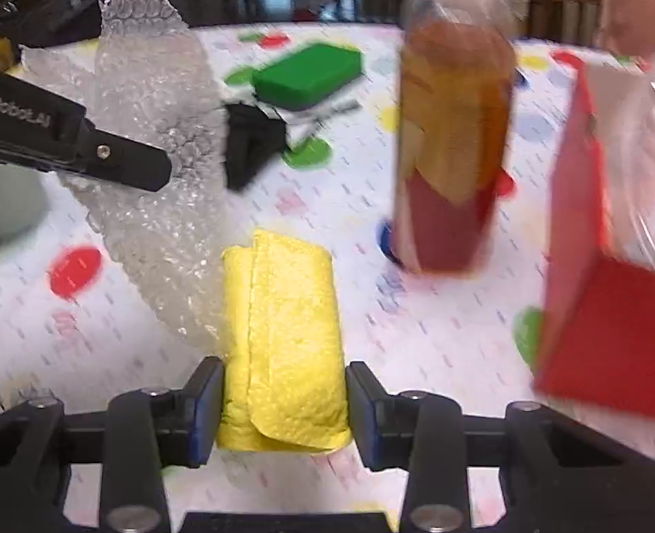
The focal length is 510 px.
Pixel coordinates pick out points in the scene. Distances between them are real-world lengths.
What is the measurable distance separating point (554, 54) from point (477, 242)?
16.54 inches

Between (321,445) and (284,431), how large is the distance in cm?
1.0

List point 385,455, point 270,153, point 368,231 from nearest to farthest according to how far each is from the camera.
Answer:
point 385,455 → point 368,231 → point 270,153

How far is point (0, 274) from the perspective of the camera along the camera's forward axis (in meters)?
0.341

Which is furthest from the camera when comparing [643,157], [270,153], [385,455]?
[270,153]

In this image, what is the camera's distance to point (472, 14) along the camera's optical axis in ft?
0.711

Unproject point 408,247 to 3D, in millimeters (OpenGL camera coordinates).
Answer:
(50, 11, -315)

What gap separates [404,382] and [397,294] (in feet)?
0.206

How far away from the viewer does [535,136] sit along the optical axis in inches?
17.36

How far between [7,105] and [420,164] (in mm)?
211

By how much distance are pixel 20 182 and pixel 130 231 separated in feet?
0.815

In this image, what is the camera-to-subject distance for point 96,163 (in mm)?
142

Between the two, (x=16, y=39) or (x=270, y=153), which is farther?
(x=16, y=39)

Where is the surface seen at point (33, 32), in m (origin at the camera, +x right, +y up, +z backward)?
(-1.768, 1.420, -2.530)

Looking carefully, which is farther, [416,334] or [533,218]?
[533,218]

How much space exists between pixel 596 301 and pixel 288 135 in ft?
1.047

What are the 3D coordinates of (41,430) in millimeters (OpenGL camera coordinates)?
(-44, -26, -69)

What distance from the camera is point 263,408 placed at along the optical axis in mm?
125

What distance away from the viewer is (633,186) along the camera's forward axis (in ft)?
0.799

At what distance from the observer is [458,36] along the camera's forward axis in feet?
0.738

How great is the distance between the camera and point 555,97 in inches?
19.44

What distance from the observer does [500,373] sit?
0.901 ft
